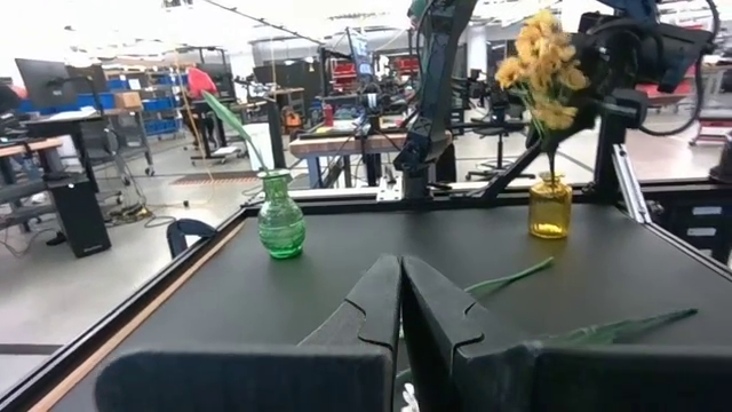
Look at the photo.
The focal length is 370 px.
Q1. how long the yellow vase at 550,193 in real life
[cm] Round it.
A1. That's around 10 centimeters.

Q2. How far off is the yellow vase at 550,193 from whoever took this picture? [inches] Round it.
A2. The camera is 22 inches from the yellow vase at 550,193.

